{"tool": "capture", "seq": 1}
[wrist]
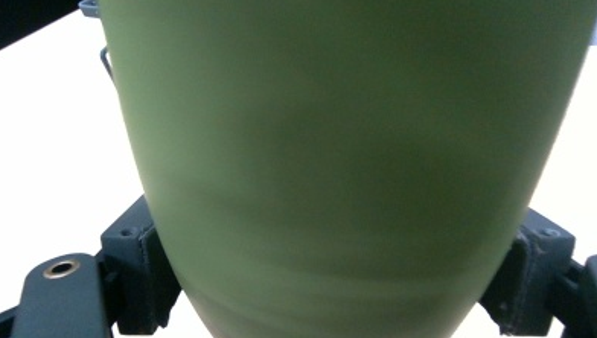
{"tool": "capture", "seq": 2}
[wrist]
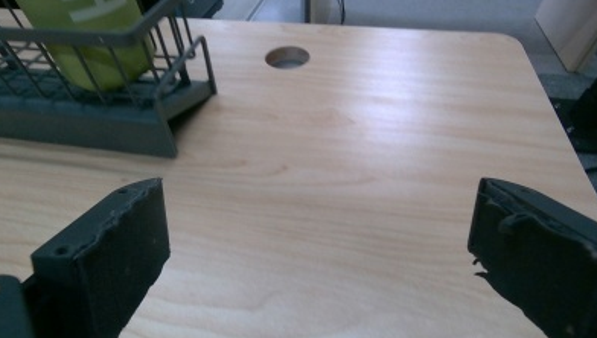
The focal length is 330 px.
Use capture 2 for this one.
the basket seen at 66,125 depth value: 26.2 cm
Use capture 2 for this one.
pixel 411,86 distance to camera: 32.2 cm
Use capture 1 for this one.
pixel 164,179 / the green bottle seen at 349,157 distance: 3.0 cm
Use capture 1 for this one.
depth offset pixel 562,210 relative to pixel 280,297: 17.9 cm
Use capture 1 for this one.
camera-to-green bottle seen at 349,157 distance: 4.3 cm
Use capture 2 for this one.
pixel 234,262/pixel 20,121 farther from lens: pixel 20,121
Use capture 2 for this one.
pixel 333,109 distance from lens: 30.3 cm
